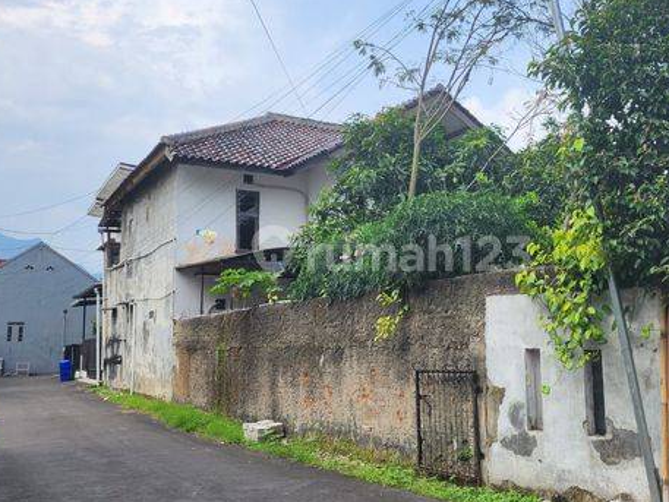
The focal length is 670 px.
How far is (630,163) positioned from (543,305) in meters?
1.78

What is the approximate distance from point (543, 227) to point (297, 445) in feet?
17.4

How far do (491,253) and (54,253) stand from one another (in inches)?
1416

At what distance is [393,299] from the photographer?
9.17 meters

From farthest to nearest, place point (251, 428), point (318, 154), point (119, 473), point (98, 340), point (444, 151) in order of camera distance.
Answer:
point (98, 340) > point (318, 154) > point (444, 151) > point (251, 428) > point (119, 473)

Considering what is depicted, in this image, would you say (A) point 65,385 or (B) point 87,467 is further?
(A) point 65,385

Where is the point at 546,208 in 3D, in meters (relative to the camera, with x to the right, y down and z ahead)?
(3.27, -0.66, 10.11)

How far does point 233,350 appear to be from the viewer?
14301mm

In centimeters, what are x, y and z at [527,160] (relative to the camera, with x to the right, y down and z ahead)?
(323, -152, 1098)

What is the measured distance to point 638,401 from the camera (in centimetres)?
566

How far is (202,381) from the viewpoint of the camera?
622 inches

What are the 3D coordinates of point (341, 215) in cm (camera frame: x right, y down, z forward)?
(17, -74, 1420)

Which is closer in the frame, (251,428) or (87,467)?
(87,467)

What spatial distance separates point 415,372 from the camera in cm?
871

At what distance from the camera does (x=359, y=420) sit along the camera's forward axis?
9.88 meters

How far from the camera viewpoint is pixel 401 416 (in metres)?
8.96

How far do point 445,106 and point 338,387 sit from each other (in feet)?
23.1

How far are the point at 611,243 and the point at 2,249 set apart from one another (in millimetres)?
41352

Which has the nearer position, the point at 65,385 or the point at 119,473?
the point at 119,473

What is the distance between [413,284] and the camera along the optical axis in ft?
29.1

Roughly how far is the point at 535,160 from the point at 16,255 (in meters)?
34.5

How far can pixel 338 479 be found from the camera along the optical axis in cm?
870

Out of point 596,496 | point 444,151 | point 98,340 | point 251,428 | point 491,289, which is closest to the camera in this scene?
point 596,496
